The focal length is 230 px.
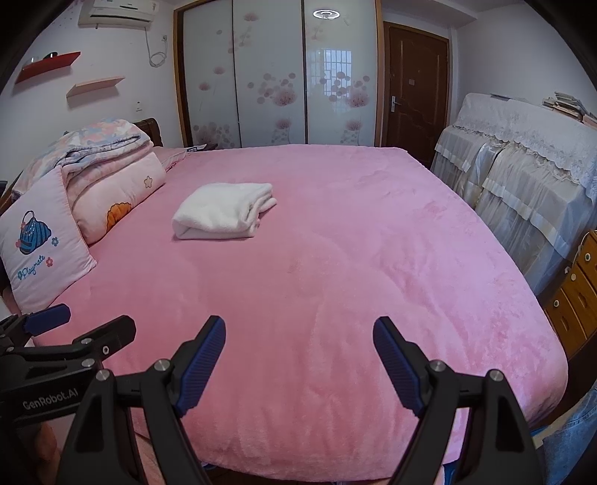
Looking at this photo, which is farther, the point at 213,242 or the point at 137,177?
the point at 137,177

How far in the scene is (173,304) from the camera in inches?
16.36

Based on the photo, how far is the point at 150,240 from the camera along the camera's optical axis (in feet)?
2.014

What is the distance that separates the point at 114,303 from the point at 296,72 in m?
2.269

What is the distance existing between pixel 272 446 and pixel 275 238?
0.468 metres

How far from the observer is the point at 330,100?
1.792 m

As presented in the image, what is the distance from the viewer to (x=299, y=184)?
34.67 inches

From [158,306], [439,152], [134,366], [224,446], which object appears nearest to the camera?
[224,446]

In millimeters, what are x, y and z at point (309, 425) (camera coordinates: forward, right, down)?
(248, 16, 228)

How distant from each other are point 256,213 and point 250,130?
1891 millimetres

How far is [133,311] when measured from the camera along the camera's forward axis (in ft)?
1.294

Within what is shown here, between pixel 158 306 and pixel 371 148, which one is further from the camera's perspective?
pixel 371 148

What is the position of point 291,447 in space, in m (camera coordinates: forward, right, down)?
(0.223, -0.008, 0.252)

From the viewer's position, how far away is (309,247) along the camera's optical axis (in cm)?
54.8

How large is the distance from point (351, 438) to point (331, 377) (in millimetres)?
102

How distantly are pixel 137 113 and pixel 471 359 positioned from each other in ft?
7.922

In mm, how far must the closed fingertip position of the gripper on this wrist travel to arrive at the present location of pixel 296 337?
252

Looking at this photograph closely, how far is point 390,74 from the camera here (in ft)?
6.210

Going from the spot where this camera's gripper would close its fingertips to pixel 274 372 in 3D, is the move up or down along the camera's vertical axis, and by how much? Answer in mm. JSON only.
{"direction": "down", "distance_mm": 139}

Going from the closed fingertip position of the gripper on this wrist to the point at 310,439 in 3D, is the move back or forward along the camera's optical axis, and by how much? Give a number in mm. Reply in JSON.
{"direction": "forward", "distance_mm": 101}

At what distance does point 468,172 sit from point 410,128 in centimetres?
153.4

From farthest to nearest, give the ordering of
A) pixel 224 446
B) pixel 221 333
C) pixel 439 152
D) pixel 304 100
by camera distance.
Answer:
pixel 304 100
pixel 439 152
pixel 224 446
pixel 221 333

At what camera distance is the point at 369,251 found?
20.65 inches

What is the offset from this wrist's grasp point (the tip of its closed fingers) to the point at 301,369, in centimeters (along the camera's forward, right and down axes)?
(18.6, 0.3, 13.4)

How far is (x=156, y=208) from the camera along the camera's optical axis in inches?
31.83

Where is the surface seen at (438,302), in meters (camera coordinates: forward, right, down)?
(0.393, 0.284, 0.092)

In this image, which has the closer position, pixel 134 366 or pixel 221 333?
pixel 221 333
